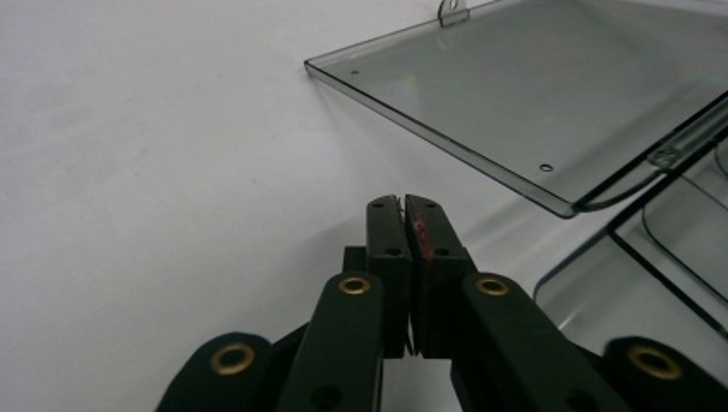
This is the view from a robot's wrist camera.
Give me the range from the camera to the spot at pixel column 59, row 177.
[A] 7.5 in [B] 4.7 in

[B] 4.7 in

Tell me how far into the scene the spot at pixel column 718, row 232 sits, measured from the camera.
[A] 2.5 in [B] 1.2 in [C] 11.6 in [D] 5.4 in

[D] 5.4 in

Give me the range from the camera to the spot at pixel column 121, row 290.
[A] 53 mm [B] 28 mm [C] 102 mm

[C] 102 mm

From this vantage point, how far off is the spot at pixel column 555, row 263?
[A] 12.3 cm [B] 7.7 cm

[A] 12.3 cm

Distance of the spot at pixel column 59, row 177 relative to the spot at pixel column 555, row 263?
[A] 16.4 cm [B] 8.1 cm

[A] 16.4 cm

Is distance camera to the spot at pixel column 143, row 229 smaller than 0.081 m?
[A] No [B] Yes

[A] No

